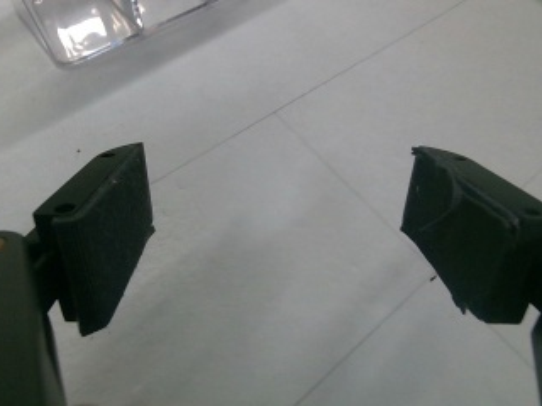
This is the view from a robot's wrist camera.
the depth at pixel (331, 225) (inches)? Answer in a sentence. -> Pixel (331, 225) lies at roughly 5.5 inches from the camera.
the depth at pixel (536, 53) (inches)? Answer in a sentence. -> Pixel (536, 53) lies at roughly 7.6 inches from the camera.
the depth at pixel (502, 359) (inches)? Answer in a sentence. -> Pixel (502, 359) lies at roughly 4.7 inches from the camera.
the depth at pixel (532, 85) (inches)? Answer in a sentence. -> Pixel (532, 85) lies at roughly 7.2 inches from the camera.
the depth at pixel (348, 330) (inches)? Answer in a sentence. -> Pixel (348, 330) lies at roughly 4.8 inches from the camera.
